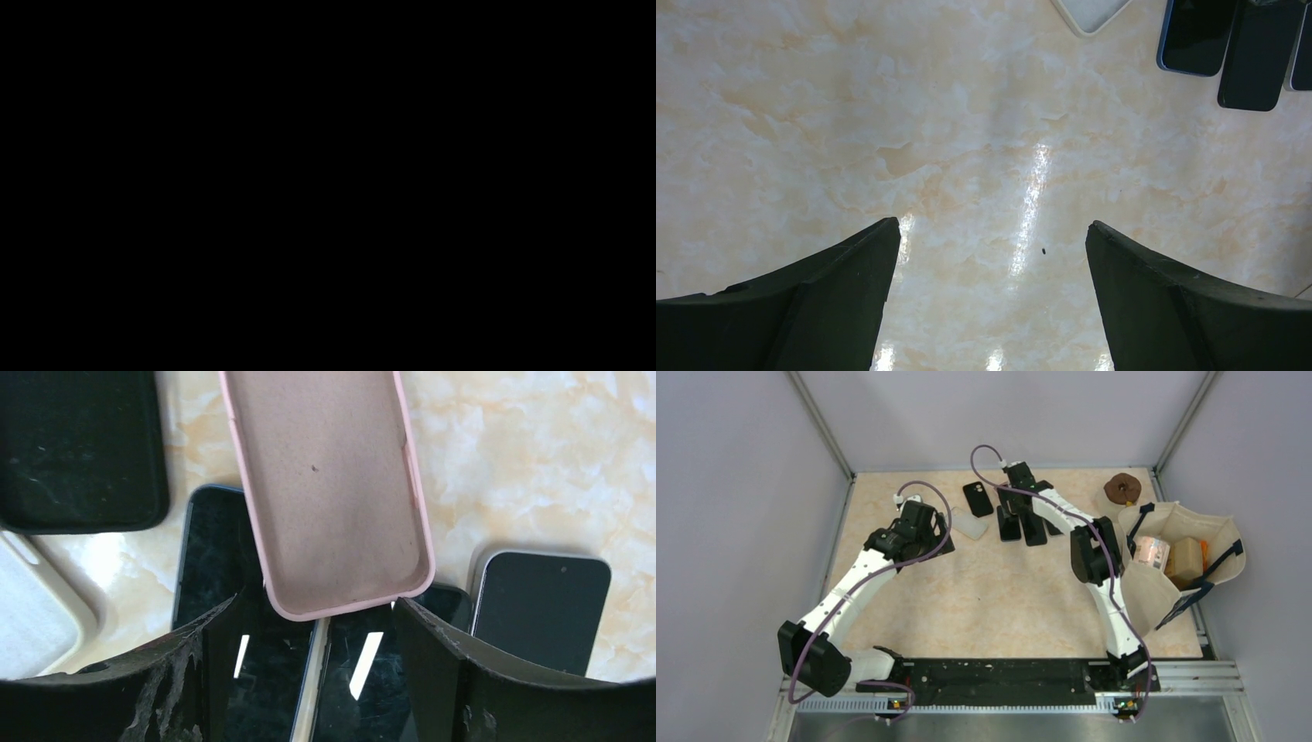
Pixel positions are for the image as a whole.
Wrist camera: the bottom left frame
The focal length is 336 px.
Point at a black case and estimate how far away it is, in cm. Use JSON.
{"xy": [77, 448], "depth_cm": 15.0}
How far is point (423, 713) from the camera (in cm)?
10.7
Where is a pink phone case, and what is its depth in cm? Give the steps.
Pixel: (333, 487)
Edges: (246, 499), (417, 464)
Span in the image = √((417 − 246)² + (499 − 464)²) = 175 px
True span ≈ 8.3 cm
Depth = focal length × true span / span in the image = 336 × 8.3 / 175 = 15.9 cm
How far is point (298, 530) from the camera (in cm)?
16.7
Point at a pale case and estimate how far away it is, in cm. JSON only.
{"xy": [31, 611], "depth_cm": 16.1}
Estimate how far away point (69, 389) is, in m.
0.145
